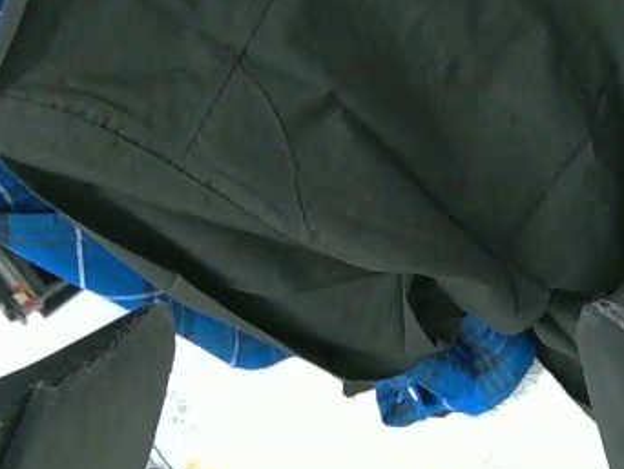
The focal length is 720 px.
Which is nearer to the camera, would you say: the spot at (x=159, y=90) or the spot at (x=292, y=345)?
The spot at (x=159, y=90).
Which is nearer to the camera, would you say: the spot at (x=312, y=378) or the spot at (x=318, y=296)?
The spot at (x=318, y=296).
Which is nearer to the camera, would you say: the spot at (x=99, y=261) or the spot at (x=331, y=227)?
The spot at (x=331, y=227).
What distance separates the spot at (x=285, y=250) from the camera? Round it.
37 cm.
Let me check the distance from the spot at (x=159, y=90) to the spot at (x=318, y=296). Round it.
14 cm.
